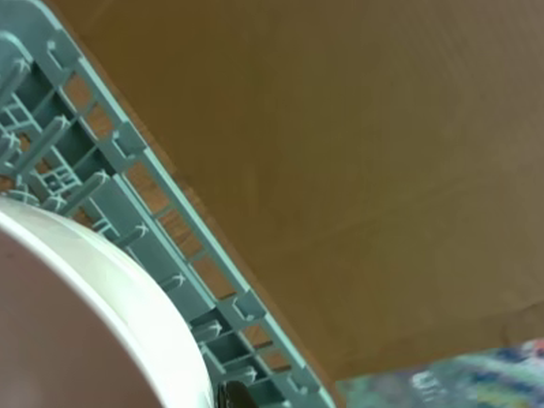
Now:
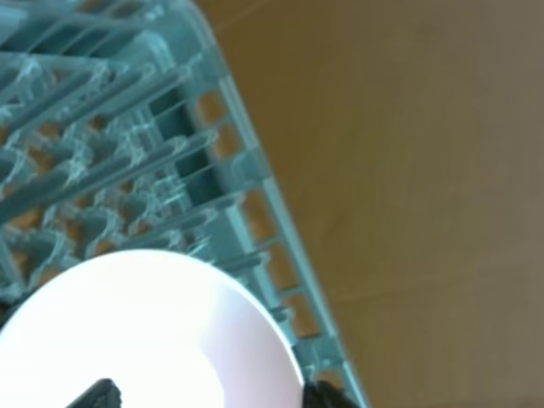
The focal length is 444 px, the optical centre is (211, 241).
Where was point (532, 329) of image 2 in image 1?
[479, 245]
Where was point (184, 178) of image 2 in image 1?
[74, 165]
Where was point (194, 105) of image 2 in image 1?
[62, 91]
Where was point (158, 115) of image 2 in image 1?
[35, 109]
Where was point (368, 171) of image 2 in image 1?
[281, 114]
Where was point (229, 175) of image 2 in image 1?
[114, 153]
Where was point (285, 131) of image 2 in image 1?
[194, 91]
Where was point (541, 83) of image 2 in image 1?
out of view
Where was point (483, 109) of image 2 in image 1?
[375, 24]
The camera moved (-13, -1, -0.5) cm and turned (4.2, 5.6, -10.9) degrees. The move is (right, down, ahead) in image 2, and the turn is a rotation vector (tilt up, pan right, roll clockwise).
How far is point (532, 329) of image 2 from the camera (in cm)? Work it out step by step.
In image 1: (479, 245)
Lens distortion: small
Corrected for the turn = (479, 245) rotated by (-4.2, -5.6, 10.9) degrees = (417, 321)
Parallax in x = 417 − 532 = -115 px
Pixels from centre = 417 − 211 = 206 px
Depth = (focal length × move right − pixels from centre × move ahead) ÷ parallax = (444 × (-13) − 206 × (-0.5)) ÷ (-115) = (-5772 − (-103)) ÷ (-115) = -5669 ÷ (-115) = 49.3 cm
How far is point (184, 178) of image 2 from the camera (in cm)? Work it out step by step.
In image 1: (74, 165)
Lens distortion: small
Corrected for the turn = (74, 165) rotated by (-4.2, -5.6, 10.9) degrees = (41, 167)
Parallax in x = 41 − 184 = -143 px
Pixels from centre = 41 − 211 = -170 px
Depth = (focal length × move right − pixels from centre × move ahead) ÷ parallax = (444 × (-13) − (-170) × (-0.5)) ÷ (-143) = (-5772 − 85) ÷ (-143) = -5857 ÷ (-143) = 41.0 cm
